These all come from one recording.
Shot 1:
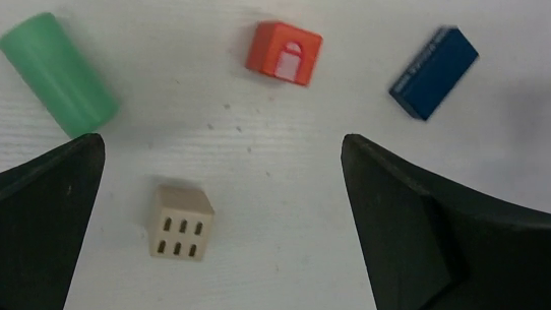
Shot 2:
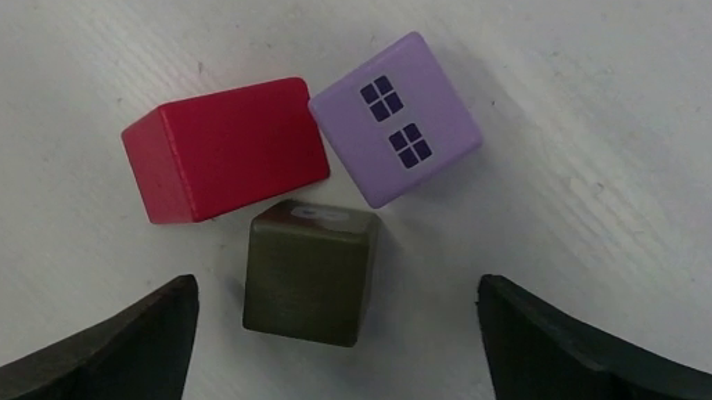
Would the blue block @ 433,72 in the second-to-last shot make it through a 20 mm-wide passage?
No
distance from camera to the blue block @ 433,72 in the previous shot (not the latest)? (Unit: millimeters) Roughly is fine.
258
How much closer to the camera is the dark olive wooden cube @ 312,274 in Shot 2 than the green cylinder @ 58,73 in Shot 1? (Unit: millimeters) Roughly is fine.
52
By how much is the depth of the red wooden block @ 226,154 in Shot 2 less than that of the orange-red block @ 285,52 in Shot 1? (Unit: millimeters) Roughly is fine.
74
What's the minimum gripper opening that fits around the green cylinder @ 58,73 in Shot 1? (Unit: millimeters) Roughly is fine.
28
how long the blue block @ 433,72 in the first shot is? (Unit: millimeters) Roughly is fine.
62
